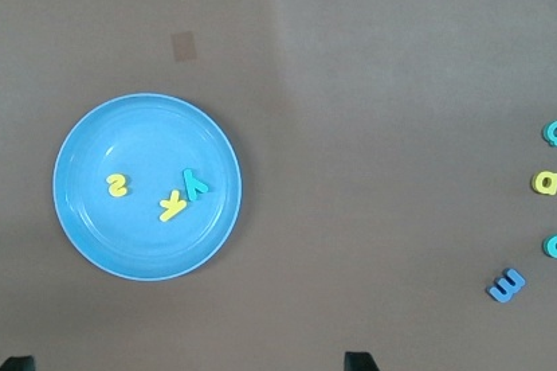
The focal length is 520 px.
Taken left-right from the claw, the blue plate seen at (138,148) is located 8.4 centimetres left.
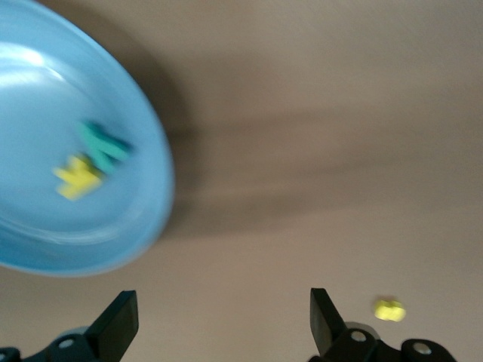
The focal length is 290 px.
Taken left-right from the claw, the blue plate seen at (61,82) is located 10.6 centimetres left.
